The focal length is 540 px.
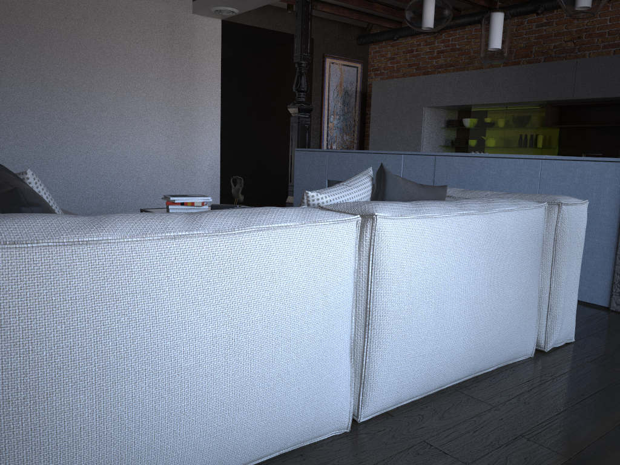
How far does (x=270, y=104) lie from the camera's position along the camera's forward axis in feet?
28.3

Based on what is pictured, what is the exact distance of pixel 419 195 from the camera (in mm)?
2110

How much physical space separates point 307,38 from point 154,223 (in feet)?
14.8

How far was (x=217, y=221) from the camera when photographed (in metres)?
1.30

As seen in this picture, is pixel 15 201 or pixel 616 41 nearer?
pixel 15 201

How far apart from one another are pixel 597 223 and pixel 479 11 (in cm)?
478

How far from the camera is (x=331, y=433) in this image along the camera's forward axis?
157cm

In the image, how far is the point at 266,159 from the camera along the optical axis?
884 centimetres

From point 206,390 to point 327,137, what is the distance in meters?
7.10

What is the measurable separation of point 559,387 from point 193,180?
5.58 metres

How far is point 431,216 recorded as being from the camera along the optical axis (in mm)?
1730

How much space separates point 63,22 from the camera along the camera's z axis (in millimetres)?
5643

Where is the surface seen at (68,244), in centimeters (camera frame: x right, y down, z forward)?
(-47, 2, 104)

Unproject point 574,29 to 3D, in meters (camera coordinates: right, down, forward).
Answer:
(2.93, -2.29, 5.96)

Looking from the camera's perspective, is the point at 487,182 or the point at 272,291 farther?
the point at 487,182

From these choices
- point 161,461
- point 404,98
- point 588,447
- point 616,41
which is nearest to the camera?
point 161,461

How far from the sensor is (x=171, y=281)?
3.81ft

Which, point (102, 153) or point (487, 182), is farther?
point (102, 153)

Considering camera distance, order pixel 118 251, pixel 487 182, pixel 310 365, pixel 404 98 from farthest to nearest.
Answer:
pixel 404 98
pixel 487 182
pixel 310 365
pixel 118 251

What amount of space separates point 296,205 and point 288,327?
12.7ft

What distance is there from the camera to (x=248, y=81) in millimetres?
9097

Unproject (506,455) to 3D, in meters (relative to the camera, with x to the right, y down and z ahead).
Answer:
(0.55, 0.61, 1.50)

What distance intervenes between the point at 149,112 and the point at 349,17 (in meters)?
2.98
